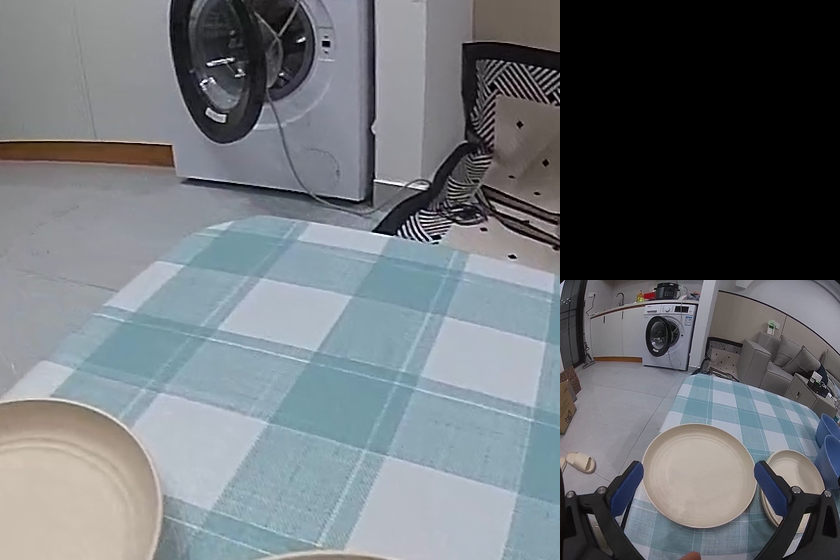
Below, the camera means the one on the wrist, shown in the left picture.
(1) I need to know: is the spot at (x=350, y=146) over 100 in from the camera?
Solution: No
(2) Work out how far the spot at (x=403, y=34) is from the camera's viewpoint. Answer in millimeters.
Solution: ~1462 mm
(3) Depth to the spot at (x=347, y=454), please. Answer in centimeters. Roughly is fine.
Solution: ~34 cm
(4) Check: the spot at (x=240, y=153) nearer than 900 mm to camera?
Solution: No
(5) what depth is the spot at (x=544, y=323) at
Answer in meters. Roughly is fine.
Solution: ~0.45 m
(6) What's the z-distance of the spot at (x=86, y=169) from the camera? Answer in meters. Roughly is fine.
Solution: ~2.22 m
